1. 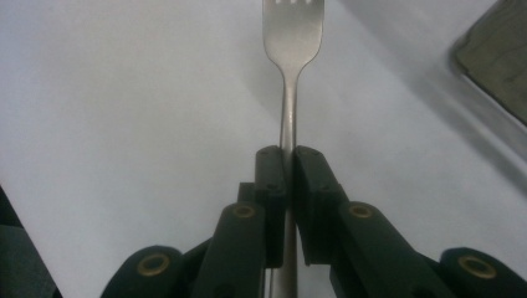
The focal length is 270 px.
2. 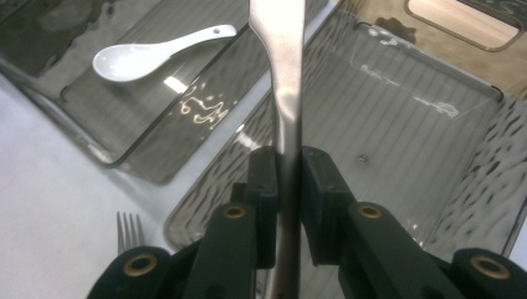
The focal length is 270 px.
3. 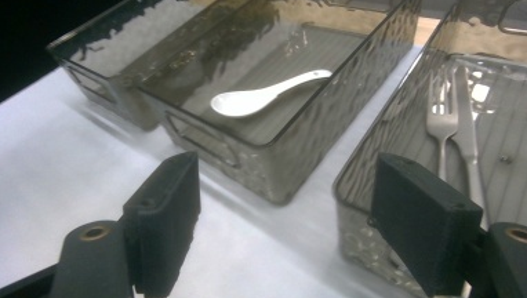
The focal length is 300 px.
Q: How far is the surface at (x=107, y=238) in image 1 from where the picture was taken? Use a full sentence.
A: The z-distance from the camera to the surface at (x=107, y=238) in image 1 is 5.9 in.
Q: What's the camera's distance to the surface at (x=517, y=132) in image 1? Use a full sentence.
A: Looking through the camera, the surface at (x=517, y=132) in image 1 is about 5.0 in away.
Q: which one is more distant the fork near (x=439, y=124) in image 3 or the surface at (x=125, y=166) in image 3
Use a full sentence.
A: Of the pair the fork near (x=439, y=124) in image 3 and the surface at (x=125, y=166) in image 3, the one farther out is the surface at (x=125, y=166) in image 3.
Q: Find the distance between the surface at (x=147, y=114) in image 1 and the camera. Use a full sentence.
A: The depth of the surface at (x=147, y=114) in image 1 is 6.2 in.
